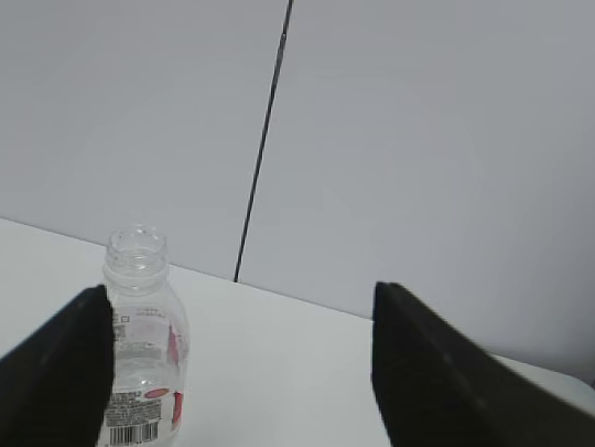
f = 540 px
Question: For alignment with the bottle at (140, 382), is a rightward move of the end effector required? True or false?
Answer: false

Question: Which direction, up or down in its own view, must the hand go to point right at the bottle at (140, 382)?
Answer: To face the bottle at (140, 382) head-on, the arm should shift in its camera frame down.

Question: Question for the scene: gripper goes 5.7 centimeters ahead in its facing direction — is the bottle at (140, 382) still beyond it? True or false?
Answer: true

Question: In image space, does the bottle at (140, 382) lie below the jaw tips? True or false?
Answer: True.

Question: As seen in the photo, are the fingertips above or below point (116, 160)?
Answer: The fingertips appear below point (116, 160) in the photo.

